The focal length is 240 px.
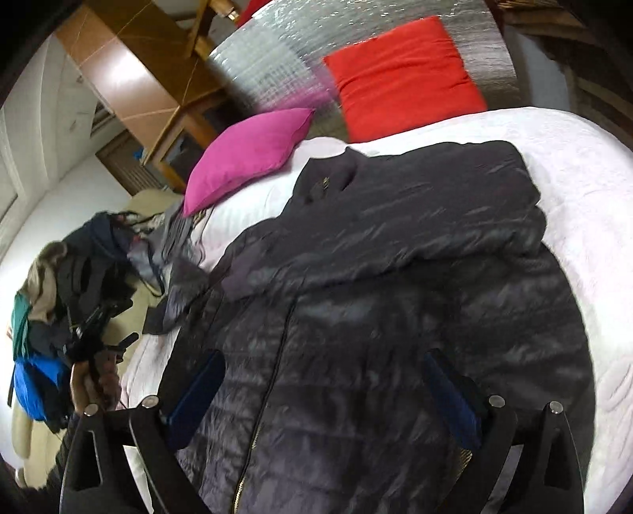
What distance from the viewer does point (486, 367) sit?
11.7cm

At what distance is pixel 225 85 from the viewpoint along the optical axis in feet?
2.236

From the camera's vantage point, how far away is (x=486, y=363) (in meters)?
0.118

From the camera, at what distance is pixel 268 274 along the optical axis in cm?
28.3

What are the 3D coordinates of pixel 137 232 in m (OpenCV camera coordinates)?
(-0.710, -0.176, 0.731)

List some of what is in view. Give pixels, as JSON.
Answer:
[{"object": "white bed", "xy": [574, 158]}]

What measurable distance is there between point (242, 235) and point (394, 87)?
532 millimetres

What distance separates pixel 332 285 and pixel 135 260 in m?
0.731

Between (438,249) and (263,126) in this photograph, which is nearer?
(438,249)

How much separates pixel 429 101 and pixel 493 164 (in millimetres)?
393

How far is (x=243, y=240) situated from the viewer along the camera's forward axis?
0.470 metres

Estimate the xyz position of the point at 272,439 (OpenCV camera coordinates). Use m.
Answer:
(-0.039, 0.129, 0.160)

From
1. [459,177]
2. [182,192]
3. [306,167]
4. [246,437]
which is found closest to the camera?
[246,437]

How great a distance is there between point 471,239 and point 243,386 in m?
0.245

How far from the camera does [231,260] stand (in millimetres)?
440

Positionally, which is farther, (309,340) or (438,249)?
(309,340)

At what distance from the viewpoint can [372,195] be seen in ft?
0.882

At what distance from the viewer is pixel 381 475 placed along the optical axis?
0.107 meters
